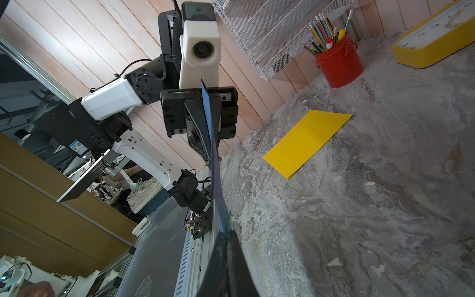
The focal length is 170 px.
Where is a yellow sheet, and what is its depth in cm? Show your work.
Location: (320, 124)
Opposite edges: (275, 169), (331, 112)
Apparent size = √((331 - 275)² + (169 - 112)²) = 80 px
True size ≈ 20.8 cm
Depth = focal length × true size / apparent size = 170 × 20.8 / 80 = 44.2 cm
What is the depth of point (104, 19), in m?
0.621
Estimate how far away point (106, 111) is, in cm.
37.5
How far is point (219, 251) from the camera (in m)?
0.076
